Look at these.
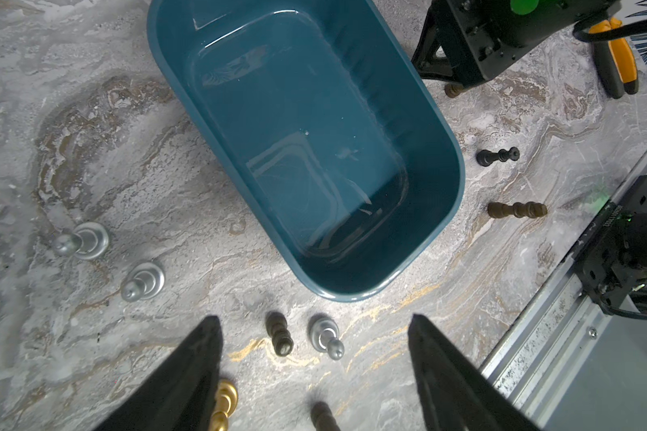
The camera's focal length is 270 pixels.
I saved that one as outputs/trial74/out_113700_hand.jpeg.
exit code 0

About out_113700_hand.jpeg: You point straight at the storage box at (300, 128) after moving 0.6 in left and 0.5 in up.
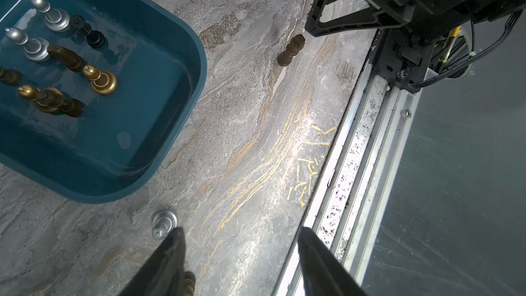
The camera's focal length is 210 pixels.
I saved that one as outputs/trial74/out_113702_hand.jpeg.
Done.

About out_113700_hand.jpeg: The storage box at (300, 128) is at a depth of 9.8 in.
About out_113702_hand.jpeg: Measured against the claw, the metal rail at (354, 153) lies right.
